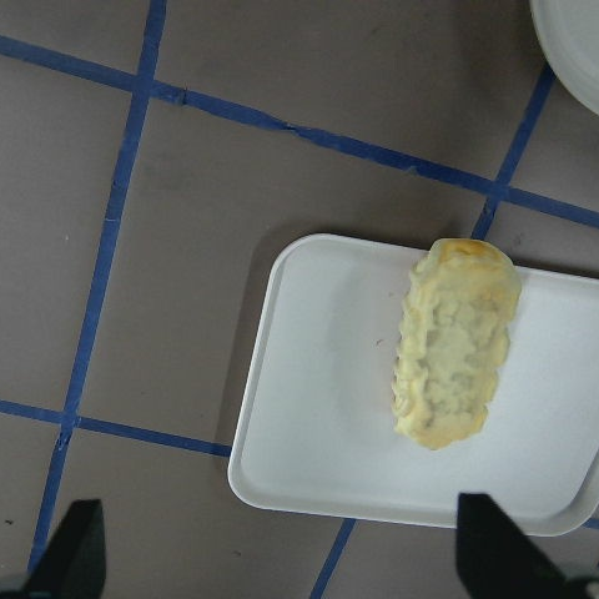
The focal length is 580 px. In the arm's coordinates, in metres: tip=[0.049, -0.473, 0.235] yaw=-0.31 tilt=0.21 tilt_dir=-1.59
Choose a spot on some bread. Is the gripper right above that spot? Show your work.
Bread: at (459, 305)
Where the gripper would land: (228, 275)
Offset right in the image ≈ 0.137 m
Offset up in the image ≈ -0.010 m
Image right, in the arm's axes = (cos(yaw), sin(yaw)) = (cos(-0.31), sin(-0.31)) = (0.952, -0.305)
Image up, in the arm's axes = (-sin(yaw), cos(yaw)) = (0.305, 0.952)
Move = offset right × image right + offset up × image up = 0.137 × (0.952, -0.305) + (-0.010) × (0.305, 0.952) = (0.127, -0.051) m
Target = tip + move = (0.049, -0.473) + (0.127, -0.051) = (0.176, -0.524) m
Distance to move = √(0.127² + (-0.051)²) = 0.137 m
Lined up (within 0.02 m)? 0.137 ≥ 0.02, so no
